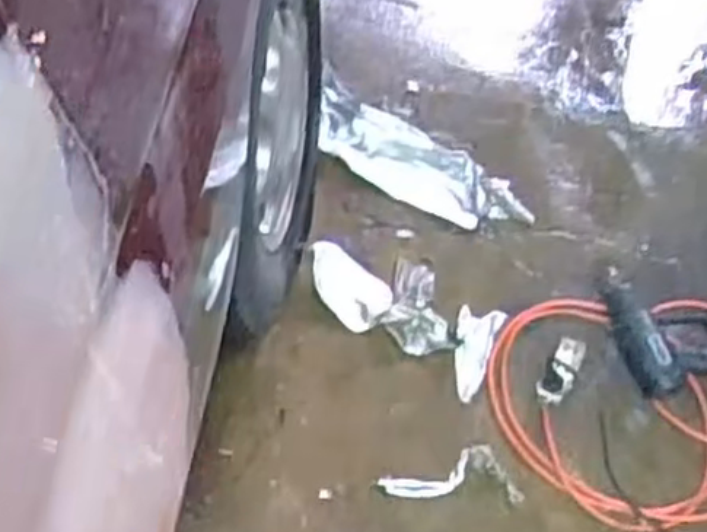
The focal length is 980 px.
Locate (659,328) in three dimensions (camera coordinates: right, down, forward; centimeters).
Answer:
(49.9, 10.2, 157.6)

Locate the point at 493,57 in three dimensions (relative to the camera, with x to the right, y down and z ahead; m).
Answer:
(0.319, -0.473, 2.242)

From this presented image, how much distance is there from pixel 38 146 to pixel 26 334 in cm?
10.1

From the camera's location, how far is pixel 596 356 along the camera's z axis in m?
1.551

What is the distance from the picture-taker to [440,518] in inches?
56.99

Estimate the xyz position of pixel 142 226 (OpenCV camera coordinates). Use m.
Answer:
(-0.150, -0.028, 0.711)

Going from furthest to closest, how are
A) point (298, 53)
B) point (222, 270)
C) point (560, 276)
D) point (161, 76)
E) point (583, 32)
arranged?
point (583, 32) → point (560, 276) → point (298, 53) → point (222, 270) → point (161, 76)

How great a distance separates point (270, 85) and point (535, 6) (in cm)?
100.5

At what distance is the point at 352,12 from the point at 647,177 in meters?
0.643

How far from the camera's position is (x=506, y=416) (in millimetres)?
1515

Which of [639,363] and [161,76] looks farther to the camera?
[639,363]

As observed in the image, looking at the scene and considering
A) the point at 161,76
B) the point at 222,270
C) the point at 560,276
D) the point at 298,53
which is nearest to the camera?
the point at 161,76

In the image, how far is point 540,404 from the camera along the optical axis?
4.981 ft

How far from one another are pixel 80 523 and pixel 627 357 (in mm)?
1094

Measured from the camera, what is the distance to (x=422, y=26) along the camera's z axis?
194.4 centimetres

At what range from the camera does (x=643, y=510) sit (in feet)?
4.774

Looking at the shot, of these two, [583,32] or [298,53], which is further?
[583,32]

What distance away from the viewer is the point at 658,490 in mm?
1473

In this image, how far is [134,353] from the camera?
70.6 cm

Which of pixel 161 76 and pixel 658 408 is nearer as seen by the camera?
pixel 161 76

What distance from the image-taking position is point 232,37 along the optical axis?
0.890 meters

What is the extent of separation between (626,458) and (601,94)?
70.8cm

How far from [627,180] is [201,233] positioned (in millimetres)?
1099
